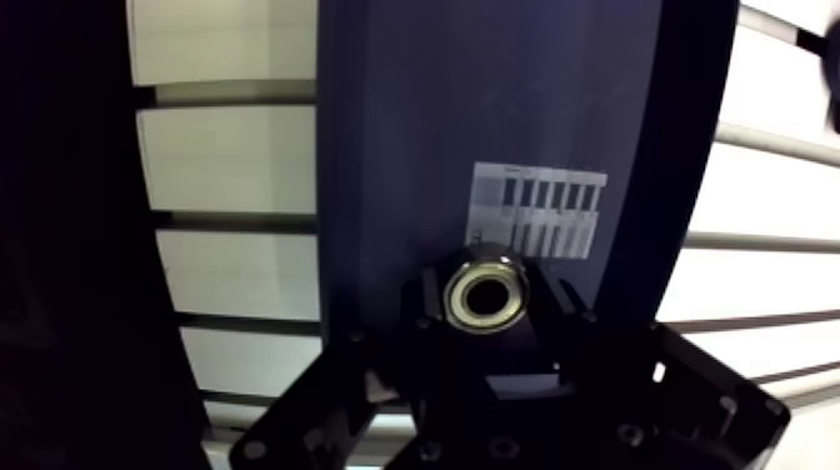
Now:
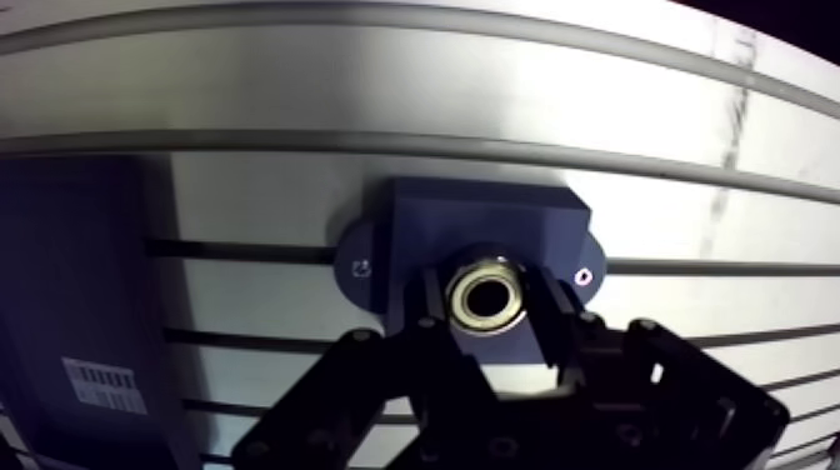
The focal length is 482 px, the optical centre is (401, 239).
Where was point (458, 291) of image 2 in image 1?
moved
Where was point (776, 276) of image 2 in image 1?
out of view
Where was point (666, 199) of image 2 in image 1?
out of view
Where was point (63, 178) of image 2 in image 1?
out of view
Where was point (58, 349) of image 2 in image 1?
[474, 146]
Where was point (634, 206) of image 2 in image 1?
out of view
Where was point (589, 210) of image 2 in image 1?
out of view
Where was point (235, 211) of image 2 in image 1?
out of view
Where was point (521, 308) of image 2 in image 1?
moved
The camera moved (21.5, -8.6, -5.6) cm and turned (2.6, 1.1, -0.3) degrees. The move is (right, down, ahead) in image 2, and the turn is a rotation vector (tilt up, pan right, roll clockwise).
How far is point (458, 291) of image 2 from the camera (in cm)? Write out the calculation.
Match in image 1: it moved, so can't triangulate
Depth by eye ≈ 17.3 cm
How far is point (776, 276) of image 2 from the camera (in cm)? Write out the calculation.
Match in image 1: out of view, so can't triangulate
Depth by eye ≈ 22.1 cm
